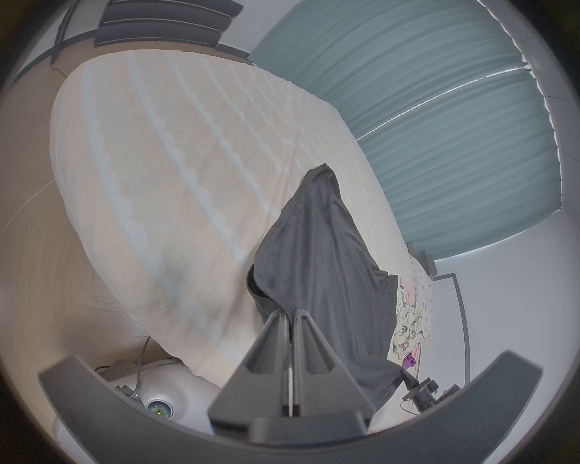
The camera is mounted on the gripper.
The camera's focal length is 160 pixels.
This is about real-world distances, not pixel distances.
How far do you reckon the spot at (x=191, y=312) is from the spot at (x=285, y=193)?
about 0.212 metres

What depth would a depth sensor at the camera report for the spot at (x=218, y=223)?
about 0.163 metres

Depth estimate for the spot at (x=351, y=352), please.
about 0.238 metres

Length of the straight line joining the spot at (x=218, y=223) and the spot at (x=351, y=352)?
about 0.312 metres

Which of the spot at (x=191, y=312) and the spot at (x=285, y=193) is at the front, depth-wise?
the spot at (x=191, y=312)

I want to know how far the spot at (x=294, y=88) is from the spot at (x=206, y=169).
about 0.648 metres

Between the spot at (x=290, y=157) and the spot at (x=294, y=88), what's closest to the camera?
the spot at (x=290, y=157)

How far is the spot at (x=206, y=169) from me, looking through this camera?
about 0.169 metres

